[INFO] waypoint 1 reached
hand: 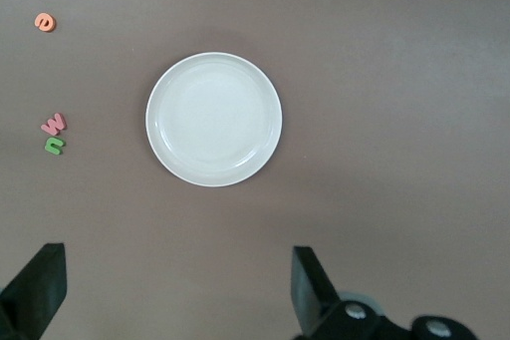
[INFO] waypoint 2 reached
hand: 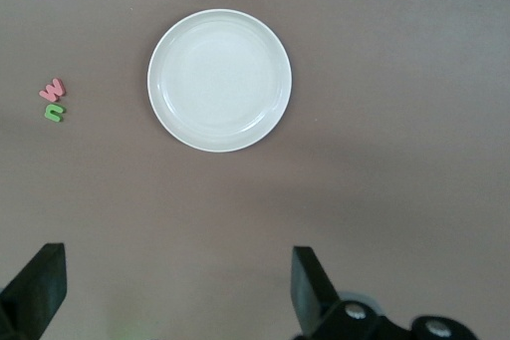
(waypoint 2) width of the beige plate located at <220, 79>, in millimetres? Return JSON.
{"answer_mm": 201}

